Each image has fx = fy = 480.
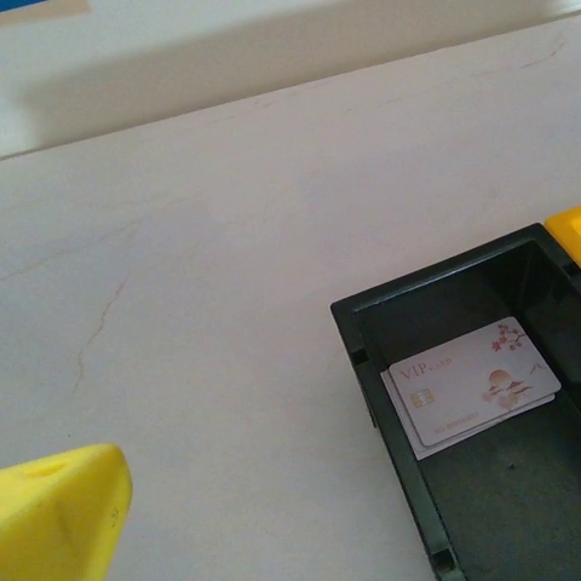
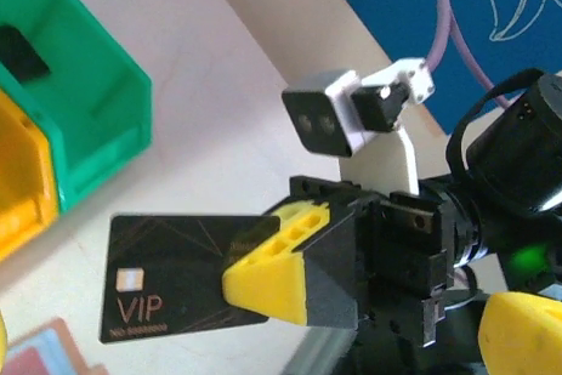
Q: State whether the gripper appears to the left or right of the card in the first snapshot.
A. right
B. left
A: B
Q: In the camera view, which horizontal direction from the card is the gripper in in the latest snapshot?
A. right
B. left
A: A
